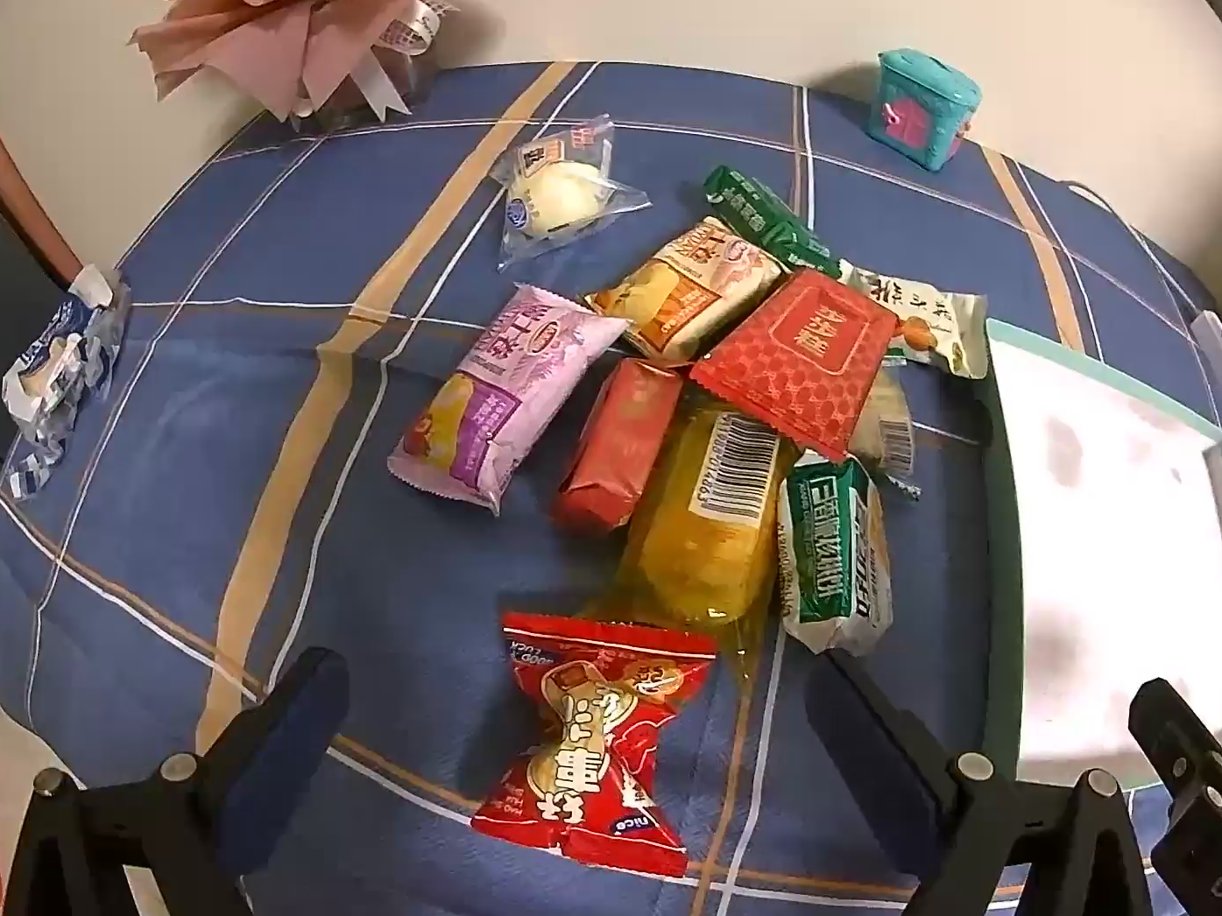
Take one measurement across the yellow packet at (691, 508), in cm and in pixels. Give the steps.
Physical span ≈ 4.5 cm
Edge pixels: (646, 490), (772, 540)
Span in the image = sqrt((772 - 646)^2 + (540 - 490)^2) = 136 px
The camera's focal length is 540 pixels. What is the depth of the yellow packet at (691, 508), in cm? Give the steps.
Distance = focal length * physical span / span in the image = 540 * 4.5 / 136 = 17.9 cm
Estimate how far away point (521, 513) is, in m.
0.22
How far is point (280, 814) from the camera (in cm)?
6.6
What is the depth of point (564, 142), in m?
0.25
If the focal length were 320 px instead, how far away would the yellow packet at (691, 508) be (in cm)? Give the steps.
Distance = focal length * physical span / span in the image = 320 * 4.5 / 136 = 10.6 cm
